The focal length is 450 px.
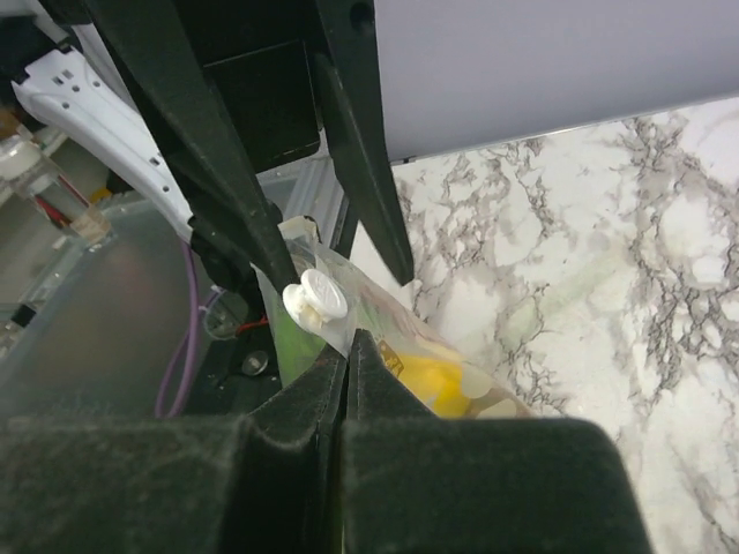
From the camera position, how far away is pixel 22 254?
2077 millimetres

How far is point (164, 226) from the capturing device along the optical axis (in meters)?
0.76

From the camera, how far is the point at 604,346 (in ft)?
1.22

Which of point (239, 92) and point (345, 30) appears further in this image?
point (239, 92)

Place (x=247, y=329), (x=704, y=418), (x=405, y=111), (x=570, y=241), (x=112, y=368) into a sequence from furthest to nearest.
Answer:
(x=405, y=111) > (x=112, y=368) > (x=247, y=329) > (x=570, y=241) > (x=704, y=418)

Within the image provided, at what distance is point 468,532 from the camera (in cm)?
2.9

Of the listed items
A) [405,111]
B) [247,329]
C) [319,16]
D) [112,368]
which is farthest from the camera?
[405,111]

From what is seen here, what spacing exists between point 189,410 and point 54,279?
1.559ft

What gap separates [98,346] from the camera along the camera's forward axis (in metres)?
0.60

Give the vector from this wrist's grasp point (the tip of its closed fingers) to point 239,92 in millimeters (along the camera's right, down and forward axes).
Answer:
(-41, -85, 10)

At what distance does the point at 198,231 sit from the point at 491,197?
32.9cm

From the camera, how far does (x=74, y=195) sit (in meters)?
0.74

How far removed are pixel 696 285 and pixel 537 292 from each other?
0.422 ft

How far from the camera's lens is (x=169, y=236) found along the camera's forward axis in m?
0.73

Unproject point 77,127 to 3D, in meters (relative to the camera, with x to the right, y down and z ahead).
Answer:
(-0.261, -0.134, 0.396)

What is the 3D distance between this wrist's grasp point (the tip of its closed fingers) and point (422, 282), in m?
0.34

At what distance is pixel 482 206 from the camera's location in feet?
1.75

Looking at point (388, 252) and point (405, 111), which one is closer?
point (388, 252)

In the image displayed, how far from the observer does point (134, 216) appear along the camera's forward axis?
2.702 ft

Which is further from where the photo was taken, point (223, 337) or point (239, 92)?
point (223, 337)

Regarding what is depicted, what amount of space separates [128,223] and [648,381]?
0.82 metres

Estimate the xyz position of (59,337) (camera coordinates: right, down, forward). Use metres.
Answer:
(-0.453, 0.084, 0.649)

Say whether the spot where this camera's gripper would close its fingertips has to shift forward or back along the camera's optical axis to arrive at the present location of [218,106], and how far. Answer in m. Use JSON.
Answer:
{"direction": "back", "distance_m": 0.020}

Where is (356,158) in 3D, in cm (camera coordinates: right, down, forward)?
(-0.5, -4.0, 14.9)

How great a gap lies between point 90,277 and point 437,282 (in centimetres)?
58.4

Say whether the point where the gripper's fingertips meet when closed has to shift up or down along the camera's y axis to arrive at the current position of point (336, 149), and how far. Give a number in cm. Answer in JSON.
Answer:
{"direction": "up", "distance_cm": 6.8}

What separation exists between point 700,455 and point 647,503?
0.05m
